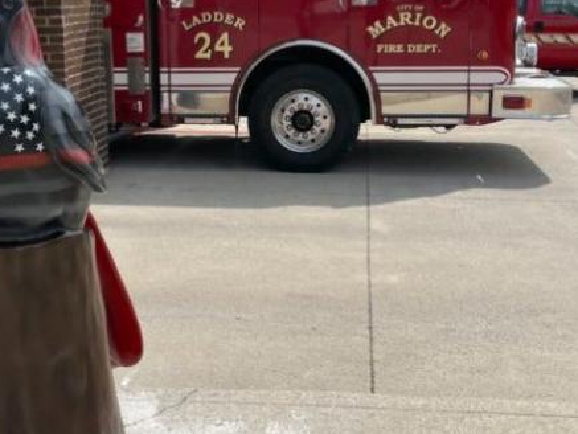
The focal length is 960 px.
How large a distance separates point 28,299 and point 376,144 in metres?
8.17

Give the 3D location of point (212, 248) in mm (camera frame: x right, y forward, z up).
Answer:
(-499, 6243, -198)

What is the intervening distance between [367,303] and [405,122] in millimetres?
4062

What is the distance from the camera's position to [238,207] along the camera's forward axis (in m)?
7.41

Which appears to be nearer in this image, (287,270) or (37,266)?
(37,266)

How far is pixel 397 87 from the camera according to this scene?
8.65m

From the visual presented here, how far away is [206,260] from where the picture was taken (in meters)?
5.97

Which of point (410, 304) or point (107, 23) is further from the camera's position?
point (107, 23)

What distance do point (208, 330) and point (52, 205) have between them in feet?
7.81

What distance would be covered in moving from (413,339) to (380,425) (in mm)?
1050

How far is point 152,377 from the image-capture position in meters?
4.19

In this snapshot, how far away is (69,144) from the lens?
2.42 metres

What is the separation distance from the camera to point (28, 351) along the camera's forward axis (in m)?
2.54

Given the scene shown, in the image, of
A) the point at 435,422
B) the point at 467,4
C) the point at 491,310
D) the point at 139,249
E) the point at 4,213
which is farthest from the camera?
the point at 467,4

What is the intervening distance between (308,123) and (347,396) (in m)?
5.01

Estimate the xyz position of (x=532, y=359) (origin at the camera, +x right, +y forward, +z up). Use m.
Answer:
(1.11, 4.49, -0.64)

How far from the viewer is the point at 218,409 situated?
3.84m

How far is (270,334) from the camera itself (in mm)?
4736

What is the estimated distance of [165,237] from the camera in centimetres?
652

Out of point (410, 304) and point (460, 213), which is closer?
point (410, 304)

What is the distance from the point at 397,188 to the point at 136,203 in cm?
219

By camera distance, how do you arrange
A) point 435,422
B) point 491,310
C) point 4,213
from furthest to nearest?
point 491,310, point 435,422, point 4,213

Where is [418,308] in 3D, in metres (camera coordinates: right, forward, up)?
(0.68, 5.14, -0.48)
